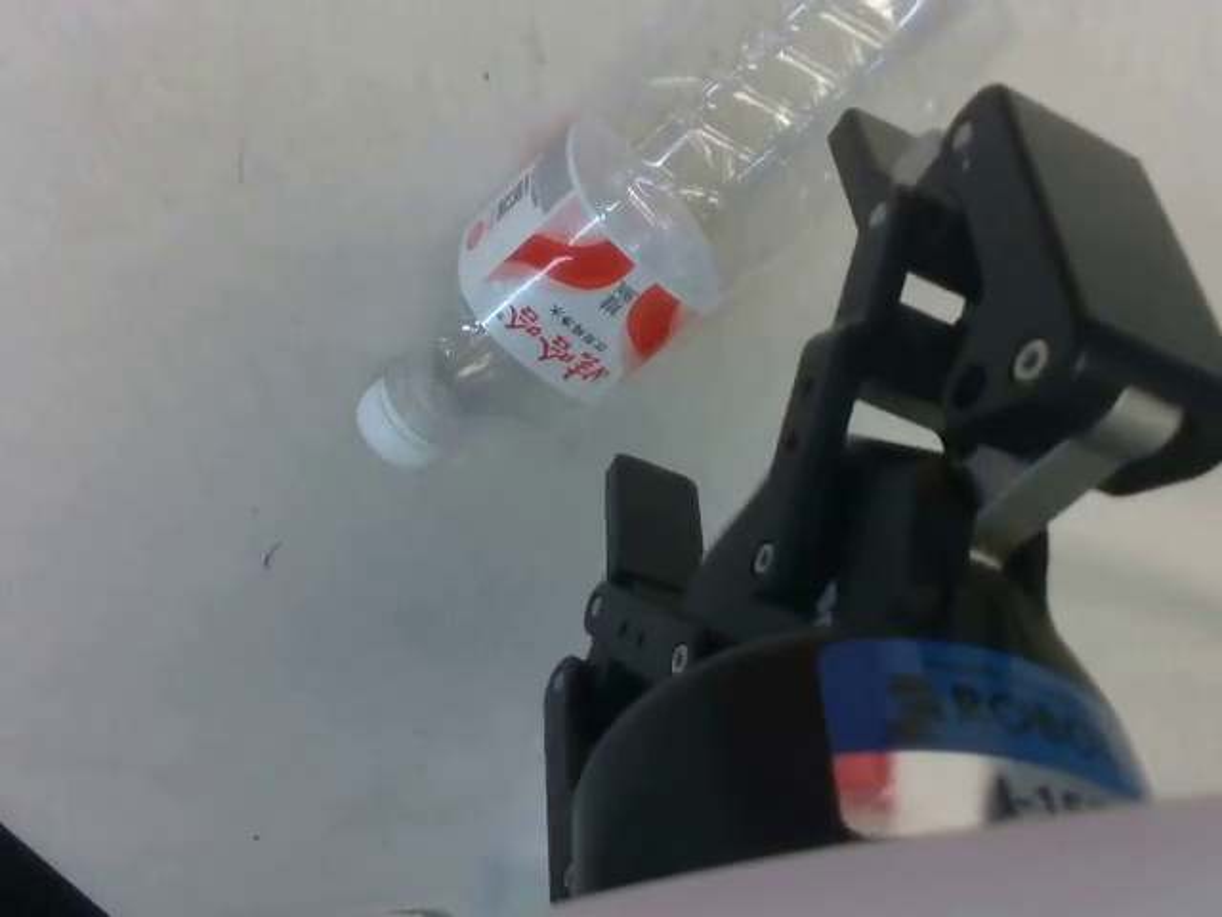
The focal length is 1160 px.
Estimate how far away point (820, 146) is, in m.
0.295
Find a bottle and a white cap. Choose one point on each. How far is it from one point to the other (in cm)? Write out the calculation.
Bottle: at (631, 228), depth ≈ 30.7 cm
White cap: at (388, 434), depth ≈ 37.5 cm
Gap across the image ≈ 9.3 cm
Depth gap = 37.5 - 30.7 = 6.8 cm
Straight-line distance = √(gap across the image² + depth gap²) = √(9.3² + 6.8²) = 11.5 cm
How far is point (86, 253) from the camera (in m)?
0.380
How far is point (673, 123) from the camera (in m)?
0.296
